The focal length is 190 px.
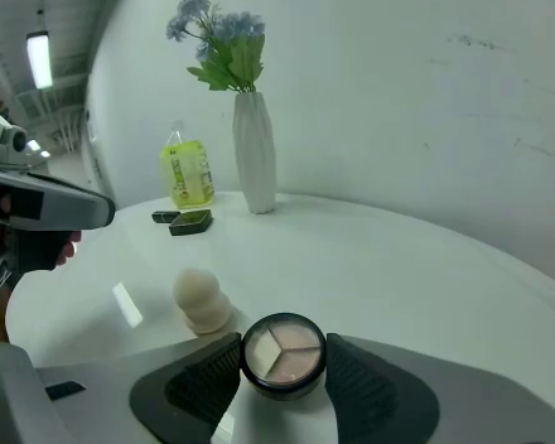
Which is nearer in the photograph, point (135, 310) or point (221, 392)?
point (221, 392)

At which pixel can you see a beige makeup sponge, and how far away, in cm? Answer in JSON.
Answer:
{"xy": [202, 298], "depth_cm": 12.4}

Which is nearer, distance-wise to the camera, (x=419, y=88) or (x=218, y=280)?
(x=218, y=280)

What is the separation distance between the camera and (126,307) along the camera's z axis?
0.170 metres

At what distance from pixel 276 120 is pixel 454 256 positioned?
1.438ft

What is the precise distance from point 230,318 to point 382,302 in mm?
140

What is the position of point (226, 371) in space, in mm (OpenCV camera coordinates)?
(-25, 71, 74)

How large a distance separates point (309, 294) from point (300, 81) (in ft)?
1.353

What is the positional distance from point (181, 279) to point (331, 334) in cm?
10.6

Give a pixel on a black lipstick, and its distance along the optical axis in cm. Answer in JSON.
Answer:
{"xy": [163, 218], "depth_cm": 37.6}

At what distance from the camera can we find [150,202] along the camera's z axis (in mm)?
572

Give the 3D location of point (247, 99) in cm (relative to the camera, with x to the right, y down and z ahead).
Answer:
(-4.8, -20.0, 28.6)

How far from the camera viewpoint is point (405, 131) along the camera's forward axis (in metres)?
0.283

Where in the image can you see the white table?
[481,295]

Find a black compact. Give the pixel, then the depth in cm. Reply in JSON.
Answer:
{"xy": [191, 221], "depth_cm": 32.3}

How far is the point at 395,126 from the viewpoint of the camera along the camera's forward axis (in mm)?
291

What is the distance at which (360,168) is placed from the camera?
1.177ft

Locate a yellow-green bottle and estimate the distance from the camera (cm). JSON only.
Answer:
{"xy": [186, 174], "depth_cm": 40.8}

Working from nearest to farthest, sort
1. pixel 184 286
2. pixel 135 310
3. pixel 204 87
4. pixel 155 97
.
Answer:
pixel 184 286 → pixel 135 310 → pixel 204 87 → pixel 155 97

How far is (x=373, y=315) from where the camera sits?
140 mm

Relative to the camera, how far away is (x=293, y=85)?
1.223 feet

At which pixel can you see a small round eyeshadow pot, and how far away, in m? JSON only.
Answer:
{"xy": [284, 360], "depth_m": 0.086}

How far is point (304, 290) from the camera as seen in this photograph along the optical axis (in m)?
0.178
